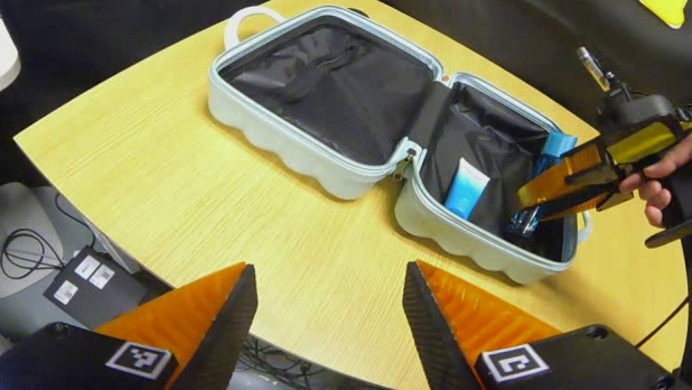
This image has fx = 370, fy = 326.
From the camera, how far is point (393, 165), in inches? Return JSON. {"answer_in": 12.8}
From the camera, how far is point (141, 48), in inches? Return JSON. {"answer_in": 28.7}
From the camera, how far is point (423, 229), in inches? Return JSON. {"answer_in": 13.5}
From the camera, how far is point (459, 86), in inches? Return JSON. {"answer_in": 19.6}
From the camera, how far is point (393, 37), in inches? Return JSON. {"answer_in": 18.7}
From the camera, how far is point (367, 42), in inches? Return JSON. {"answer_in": 18.8}
